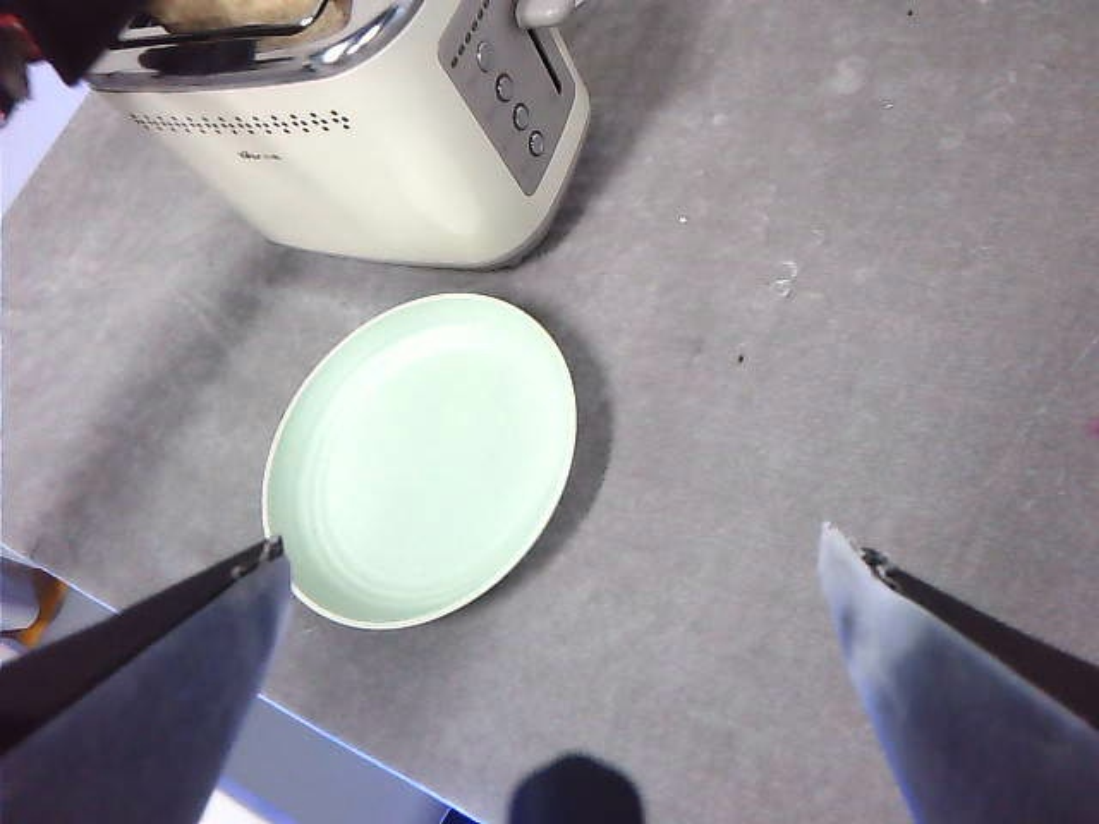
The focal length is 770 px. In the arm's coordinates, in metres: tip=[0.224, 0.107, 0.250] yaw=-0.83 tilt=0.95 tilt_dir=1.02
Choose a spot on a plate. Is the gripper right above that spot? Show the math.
Plate: at (431, 454)
Going straight down, the gripper lands at: (752, 740)
Error right in the image ≈ -0.166 m
Error up in the image ≈ 0.157 m
Image right, in the arm's axes = (cos(yaw), sin(yaw)) = (cos(-0.83), sin(-0.83)) = (0.675, -0.738)
Image up, in the arm's axes = (-sin(yaw), cos(yaw)) = (0.738, 0.675)
Move = error right × image right + error up × image up = -0.166 × (0.675, -0.738) + 0.157 × (0.738, 0.675) = (0.004, 0.228) m
Target = tip + move = (0.224, 0.107) + (0.004, 0.228) = (0.228, 0.335) m
Distance to move = √(0.004² + 0.228²) = 0.228 m
Lined up (within 0.02 m)? 0.228 ≥ 0.02, so no
